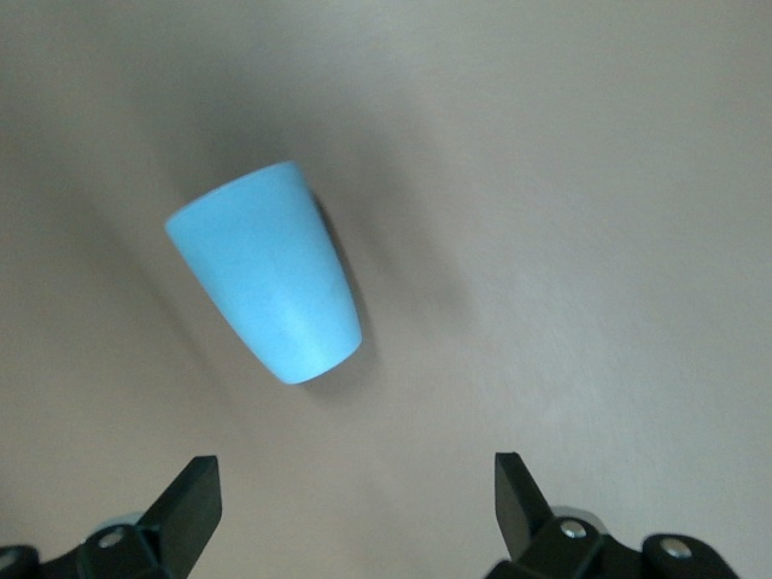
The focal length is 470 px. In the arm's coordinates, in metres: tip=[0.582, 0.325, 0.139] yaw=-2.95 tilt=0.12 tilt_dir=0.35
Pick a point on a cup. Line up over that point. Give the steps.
Cup: at (253, 238)
Going straight down, the gripper lands at: (393, 358)
Error right in the picture ≈ -0.057 m
Error up in the picture ≈ 0.077 m
Picture right, in the arm's axes = (cos(yaw), sin(yaw)) = (cos(-2.95), sin(-2.95)) = (-0.982, -0.190)
Picture up, in the arm's axes = (-sin(yaw), cos(yaw)) = (0.190, -0.982)
Move = error right × picture right + error up × picture up = -0.057 × (-0.982, -0.190) + 0.077 × (0.190, -0.982) = (0.071, -0.065) m
Target = tip + move = (0.582, 0.325) + (0.071, -0.065) = (0.653, 0.260) m
Length of the move = √(0.071² + (-0.065)²) = 0.096 m
Lined up before moving (within 0.02 m)? 0.096 ≥ 0.02, so no
